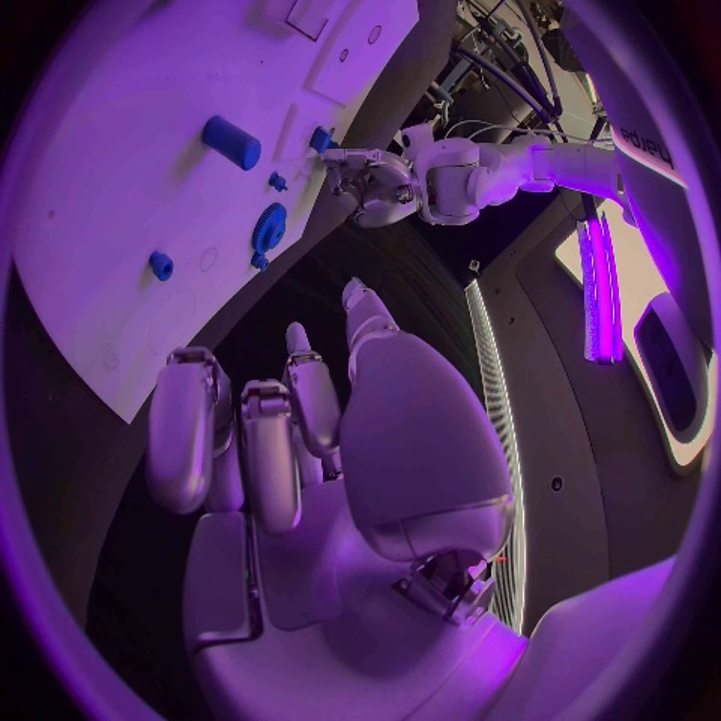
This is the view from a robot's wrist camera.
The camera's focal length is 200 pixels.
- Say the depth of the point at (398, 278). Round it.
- 1.6 metres
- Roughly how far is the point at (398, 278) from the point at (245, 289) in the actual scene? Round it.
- 1.5 metres
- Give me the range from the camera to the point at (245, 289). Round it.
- 0.3 metres
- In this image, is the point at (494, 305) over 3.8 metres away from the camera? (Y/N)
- N
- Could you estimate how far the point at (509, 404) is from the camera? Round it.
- 1.3 metres
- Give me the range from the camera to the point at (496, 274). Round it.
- 2.3 metres
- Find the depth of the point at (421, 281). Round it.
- 1.9 metres
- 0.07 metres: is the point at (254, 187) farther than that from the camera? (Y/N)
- Y
